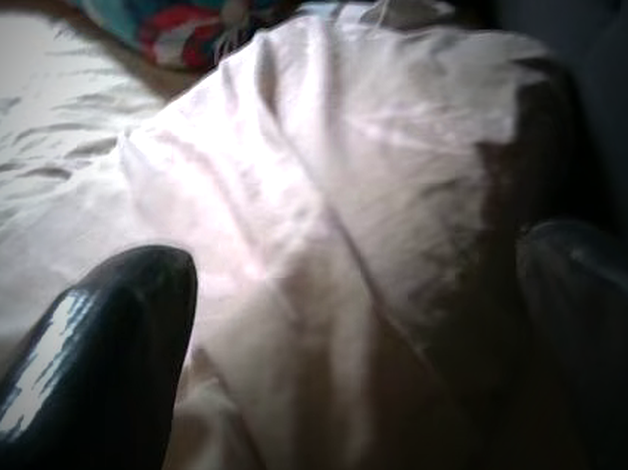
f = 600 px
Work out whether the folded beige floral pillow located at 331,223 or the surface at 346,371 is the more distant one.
The folded beige floral pillow located at 331,223.
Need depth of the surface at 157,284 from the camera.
Approximately 8.5 cm.
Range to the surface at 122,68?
Approximately 85.7 cm.
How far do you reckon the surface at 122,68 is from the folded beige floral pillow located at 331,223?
Approximately 63.8 cm.
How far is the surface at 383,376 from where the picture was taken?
Approximately 27.3 cm.
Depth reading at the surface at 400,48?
Approximately 57.8 cm.
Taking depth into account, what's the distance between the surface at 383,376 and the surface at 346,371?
Approximately 1.9 cm.
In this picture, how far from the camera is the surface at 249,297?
Approximately 28.3 cm.
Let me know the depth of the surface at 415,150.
Approximately 43.9 cm.
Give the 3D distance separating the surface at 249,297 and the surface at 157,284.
Approximately 20.0 cm.
